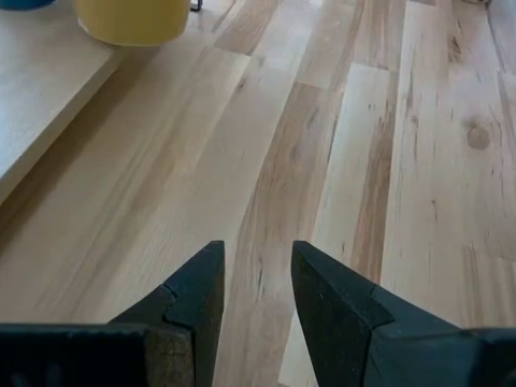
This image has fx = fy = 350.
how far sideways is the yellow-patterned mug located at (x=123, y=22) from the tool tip Left 3.1 inches.
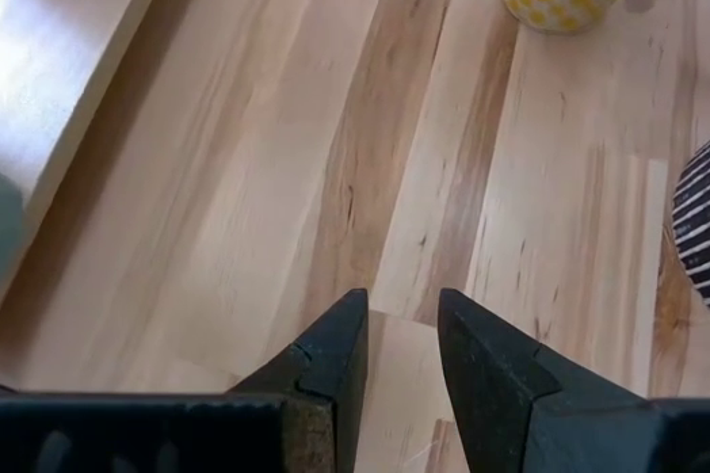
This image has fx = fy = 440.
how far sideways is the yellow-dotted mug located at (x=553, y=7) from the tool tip Right 3.5 inches.
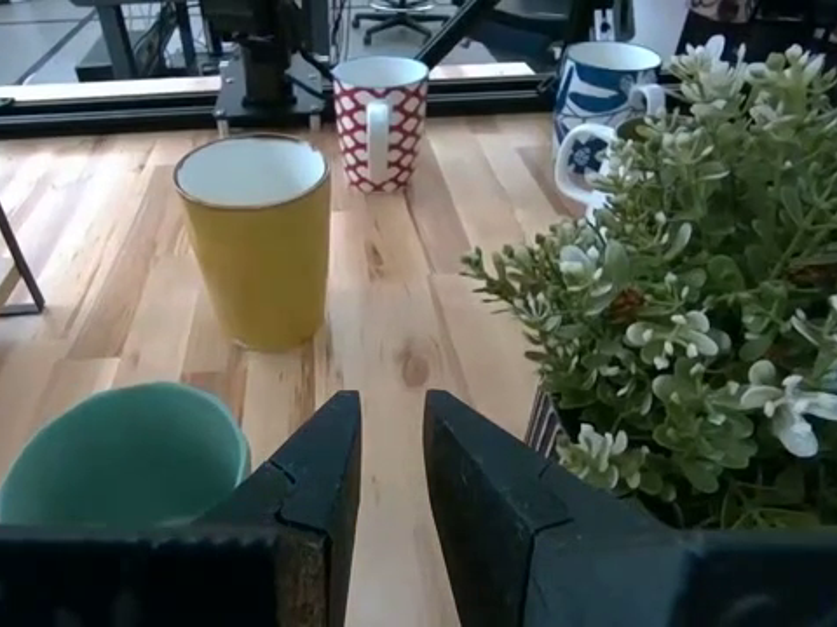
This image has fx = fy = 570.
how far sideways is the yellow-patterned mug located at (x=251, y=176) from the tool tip Left 2.8 inches.
